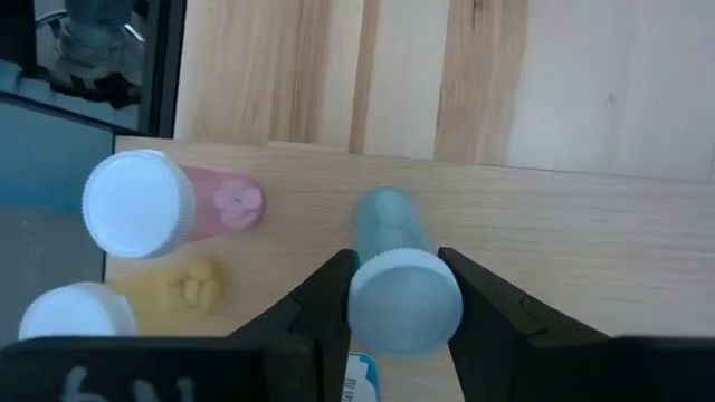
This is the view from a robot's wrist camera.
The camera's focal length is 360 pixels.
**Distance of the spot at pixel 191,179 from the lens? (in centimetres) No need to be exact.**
Roughly 9cm.

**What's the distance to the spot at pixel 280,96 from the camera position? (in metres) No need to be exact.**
About 0.19m.

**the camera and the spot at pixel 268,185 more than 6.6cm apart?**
Yes.

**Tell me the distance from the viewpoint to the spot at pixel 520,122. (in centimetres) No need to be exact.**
The camera is 18cm from the spot at pixel 520,122.

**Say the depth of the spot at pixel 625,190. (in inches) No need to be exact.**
Close to 5in.

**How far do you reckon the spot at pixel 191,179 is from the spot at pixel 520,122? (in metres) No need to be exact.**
About 0.15m, straight-line.

